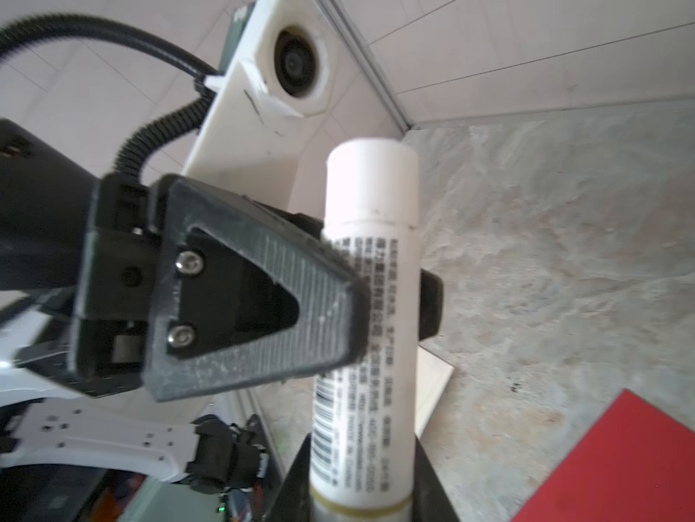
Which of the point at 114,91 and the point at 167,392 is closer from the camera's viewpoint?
the point at 167,392

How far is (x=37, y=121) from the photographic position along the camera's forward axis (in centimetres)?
51.6

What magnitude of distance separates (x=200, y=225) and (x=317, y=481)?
7.1cm

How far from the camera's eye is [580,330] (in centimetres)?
31.3

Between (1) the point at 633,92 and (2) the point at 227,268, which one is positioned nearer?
(2) the point at 227,268

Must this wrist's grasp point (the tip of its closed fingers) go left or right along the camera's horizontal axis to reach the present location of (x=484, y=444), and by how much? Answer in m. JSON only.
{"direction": "right", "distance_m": 0.154}

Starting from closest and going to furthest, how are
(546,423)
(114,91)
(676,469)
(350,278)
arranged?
(350,278)
(676,469)
(546,423)
(114,91)

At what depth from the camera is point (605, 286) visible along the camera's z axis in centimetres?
32.0

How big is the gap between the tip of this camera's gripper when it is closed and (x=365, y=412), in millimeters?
41

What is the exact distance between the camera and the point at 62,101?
1.723 feet

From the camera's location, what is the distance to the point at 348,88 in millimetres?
743

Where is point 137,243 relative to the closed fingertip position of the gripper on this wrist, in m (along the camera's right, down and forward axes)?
(-0.070, -0.062, 0.008)

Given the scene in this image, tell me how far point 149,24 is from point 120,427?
61.9 cm

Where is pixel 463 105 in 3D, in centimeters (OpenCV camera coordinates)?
(25.2, -31.1, 65.1)

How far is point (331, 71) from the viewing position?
0.436 feet

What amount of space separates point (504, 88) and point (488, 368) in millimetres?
478

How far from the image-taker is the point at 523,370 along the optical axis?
32.8 centimetres

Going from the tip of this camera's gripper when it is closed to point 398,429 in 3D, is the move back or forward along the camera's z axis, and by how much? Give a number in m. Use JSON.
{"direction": "back", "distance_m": 0.029}

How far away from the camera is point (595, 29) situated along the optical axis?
40.0 centimetres

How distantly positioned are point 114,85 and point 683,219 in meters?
0.844

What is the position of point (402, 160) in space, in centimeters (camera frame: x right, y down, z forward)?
(1.2, -2.1, 6.7)

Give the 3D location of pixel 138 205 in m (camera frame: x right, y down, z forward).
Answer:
(-0.075, -0.018, 0.108)

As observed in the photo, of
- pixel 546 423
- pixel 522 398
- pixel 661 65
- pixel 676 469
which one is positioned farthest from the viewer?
pixel 661 65

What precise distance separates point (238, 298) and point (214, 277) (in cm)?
1.1

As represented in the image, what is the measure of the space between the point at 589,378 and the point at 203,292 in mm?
366

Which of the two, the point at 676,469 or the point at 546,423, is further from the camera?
the point at 546,423

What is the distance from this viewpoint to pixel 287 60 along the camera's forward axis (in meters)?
0.124
